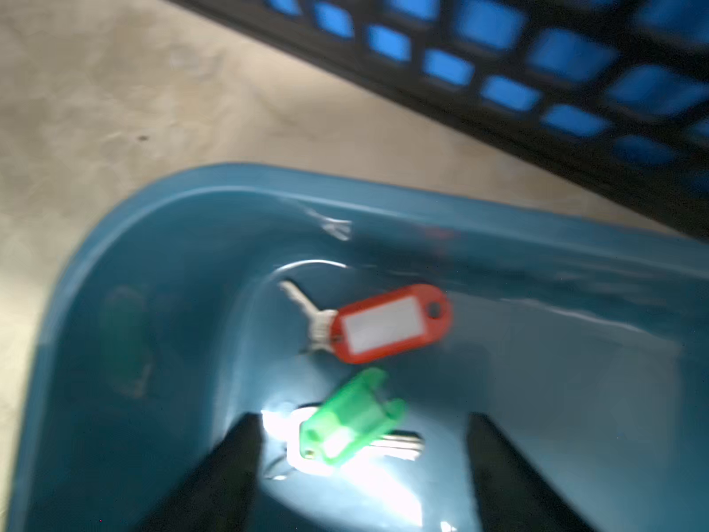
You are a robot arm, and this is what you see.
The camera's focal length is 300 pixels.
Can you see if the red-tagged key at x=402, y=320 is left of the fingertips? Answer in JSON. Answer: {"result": false}
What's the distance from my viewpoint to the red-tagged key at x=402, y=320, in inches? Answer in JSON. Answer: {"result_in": 4.7}
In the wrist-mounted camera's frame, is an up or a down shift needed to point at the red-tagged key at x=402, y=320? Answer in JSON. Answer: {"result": "up"}
